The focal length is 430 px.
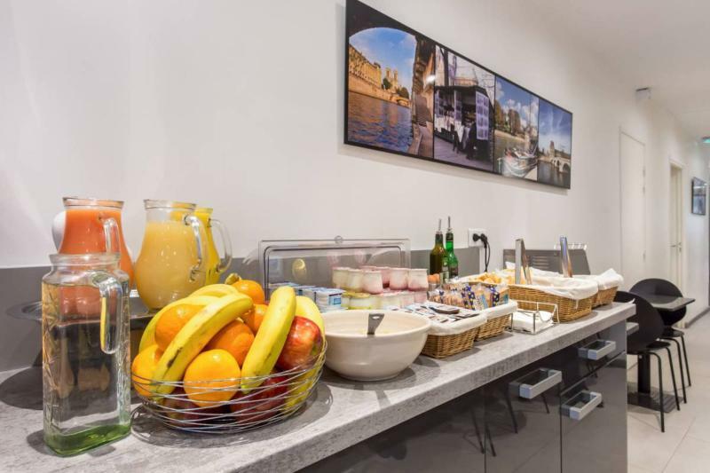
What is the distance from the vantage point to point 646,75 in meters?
3.90

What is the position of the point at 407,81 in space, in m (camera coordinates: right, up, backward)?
(0.22, 0.63, -1.74)

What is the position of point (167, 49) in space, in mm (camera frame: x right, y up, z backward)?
(-492, 491, -1116)

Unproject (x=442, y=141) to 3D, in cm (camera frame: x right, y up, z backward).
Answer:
(39, 43, -192)

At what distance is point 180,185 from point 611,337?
1560mm

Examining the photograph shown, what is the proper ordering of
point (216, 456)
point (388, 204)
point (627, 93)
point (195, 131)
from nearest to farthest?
1. point (216, 456)
2. point (195, 131)
3. point (388, 204)
4. point (627, 93)

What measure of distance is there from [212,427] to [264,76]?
104 centimetres

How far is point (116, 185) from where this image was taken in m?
1.03

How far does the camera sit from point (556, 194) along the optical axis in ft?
9.39

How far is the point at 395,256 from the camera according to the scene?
1613 mm

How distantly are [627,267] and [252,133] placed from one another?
384 centimetres

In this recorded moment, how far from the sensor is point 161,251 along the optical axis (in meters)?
0.88

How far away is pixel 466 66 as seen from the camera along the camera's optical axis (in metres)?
2.06

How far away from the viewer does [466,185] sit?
6.89 ft

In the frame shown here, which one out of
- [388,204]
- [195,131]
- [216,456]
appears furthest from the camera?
[388,204]

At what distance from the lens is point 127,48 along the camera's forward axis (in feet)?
3.46

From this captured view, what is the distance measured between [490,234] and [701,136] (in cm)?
635

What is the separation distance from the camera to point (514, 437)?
40.8 inches

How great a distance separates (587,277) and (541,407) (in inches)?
32.1

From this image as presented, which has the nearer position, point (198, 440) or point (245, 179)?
point (198, 440)

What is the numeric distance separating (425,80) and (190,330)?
5.10 feet

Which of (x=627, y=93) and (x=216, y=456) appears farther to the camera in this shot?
(x=627, y=93)

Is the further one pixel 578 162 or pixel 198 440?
pixel 578 162
